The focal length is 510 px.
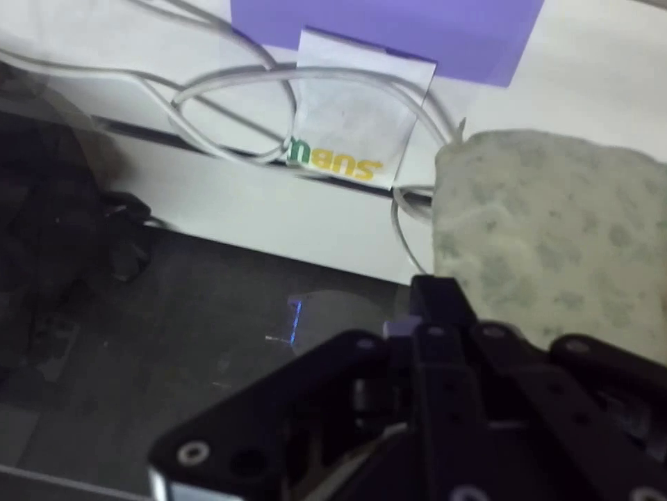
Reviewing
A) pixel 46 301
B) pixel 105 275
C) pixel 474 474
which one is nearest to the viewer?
pixel 474 474

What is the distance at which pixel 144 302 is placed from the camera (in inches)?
27.69

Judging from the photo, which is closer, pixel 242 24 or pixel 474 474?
pixel 474 474

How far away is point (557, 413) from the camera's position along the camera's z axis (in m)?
0.090

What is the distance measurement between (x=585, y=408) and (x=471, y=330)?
1.61 inches

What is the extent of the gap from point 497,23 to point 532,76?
0.064 meters

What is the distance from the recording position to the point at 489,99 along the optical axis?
1.618ft

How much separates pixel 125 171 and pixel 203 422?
2.067 ft

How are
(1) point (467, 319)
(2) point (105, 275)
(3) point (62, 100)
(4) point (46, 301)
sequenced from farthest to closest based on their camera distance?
(2) point (105, 275), (4) point (46, 301), (3) point (62, 100), (1) point (467, 319)

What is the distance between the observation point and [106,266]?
70.7 centimetres

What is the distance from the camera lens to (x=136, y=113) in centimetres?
58.1

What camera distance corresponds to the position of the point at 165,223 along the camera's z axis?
0.729m

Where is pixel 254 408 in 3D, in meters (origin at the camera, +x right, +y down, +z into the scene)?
(-0.015, 0.030, 0.097)

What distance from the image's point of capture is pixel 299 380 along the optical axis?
105mm

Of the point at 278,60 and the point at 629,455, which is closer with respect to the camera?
the point at 629,455

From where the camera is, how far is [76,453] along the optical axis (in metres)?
0.606

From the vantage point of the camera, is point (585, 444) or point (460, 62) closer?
point (585, 444)

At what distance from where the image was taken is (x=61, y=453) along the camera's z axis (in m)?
0.604

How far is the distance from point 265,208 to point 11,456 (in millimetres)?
413

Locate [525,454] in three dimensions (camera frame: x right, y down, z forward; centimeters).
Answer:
(3.4, 3.6, 8.8)

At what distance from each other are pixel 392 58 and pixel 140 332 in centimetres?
47.4

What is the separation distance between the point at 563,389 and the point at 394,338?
46mm

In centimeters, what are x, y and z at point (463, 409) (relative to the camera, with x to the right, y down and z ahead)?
(2.3, 2.8, 9.0)
